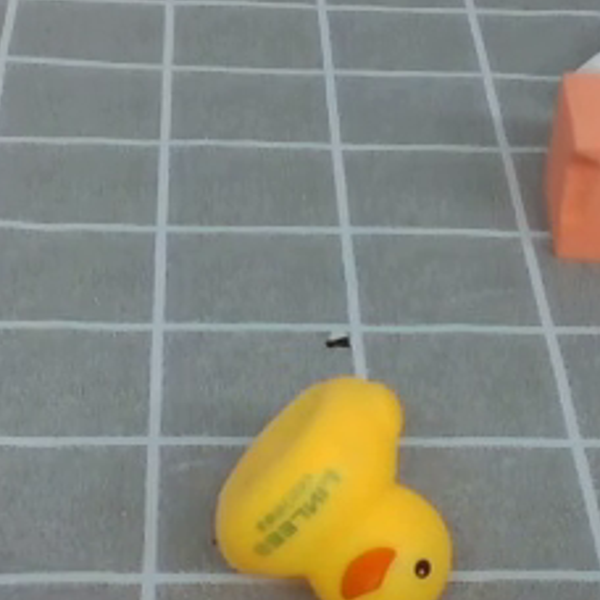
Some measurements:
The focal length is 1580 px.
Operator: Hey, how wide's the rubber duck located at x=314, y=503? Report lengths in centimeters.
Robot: 4.5 centimeters
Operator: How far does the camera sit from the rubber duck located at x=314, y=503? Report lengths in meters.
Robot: 0.298 meters
